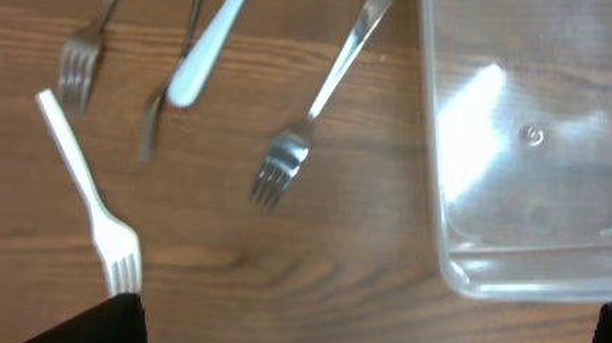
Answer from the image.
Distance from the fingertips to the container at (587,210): 29.3 centimetres.
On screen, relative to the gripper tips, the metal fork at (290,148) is higher.
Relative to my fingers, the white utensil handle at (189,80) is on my left.
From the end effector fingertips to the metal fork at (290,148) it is 25.2 centimetres.
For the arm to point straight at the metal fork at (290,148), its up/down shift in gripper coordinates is 7.2 centimetres down.
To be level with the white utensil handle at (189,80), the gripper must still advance 25.5 centimetres.
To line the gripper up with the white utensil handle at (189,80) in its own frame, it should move 13.4 centimetres left and 2.7 centimetres down.
